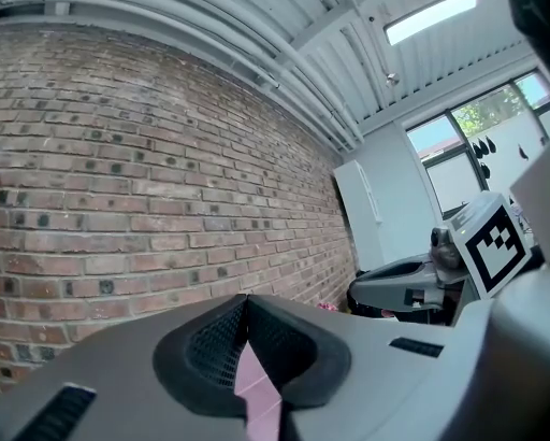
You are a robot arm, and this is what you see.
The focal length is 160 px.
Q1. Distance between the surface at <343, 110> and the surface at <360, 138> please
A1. 0.788 m

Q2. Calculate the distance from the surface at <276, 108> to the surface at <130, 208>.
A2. 1.457 m

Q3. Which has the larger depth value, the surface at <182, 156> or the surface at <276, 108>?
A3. the surface at <276, 108>

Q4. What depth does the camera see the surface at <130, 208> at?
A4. 0.361 m

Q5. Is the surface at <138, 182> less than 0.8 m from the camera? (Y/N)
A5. Y

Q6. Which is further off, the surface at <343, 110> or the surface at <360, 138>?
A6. the surface at <360, 138>

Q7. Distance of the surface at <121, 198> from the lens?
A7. 0.345 m

